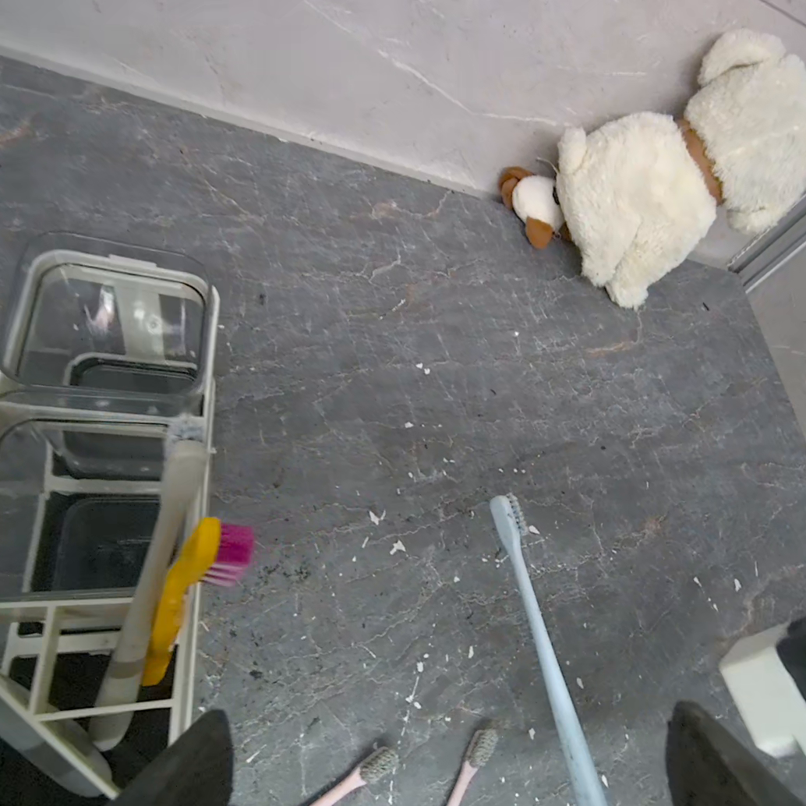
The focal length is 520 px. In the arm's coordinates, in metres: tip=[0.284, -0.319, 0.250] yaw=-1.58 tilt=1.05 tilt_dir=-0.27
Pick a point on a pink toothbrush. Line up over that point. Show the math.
Pink toothbrush: at (378, 765)
Going straight down, the gripper lands at: (274, 762)
Offset right in the image ≈ 0.054 m
Offset up in the image ≈ -0.002 m
Image right, in the arm's axes = (cos(yaw), sin(yaw)) = (cos(-1.58), sin(-1.58)) = (-0.009, -1.000)
Image up, in the arm's axes = (-sin(yaw), cos(yaw)) = (1.000, -0.009)
Move = offset right × image right + offset up × image up = 0.054 × (-0.009, -1.000) + (-0.002) × (1.000, -0.009) = (-0.002, -0.054) m
Goal = tip + move = (0.284, -0.319) + (-0.002, -0.054) = (0.282, -0.373) m
Distance to move = √((-0.002)² + (-0.054)²) = 0.054 m
Lined up before moving (within 0.02 m)? 0.054 ≥ 0.02, so no
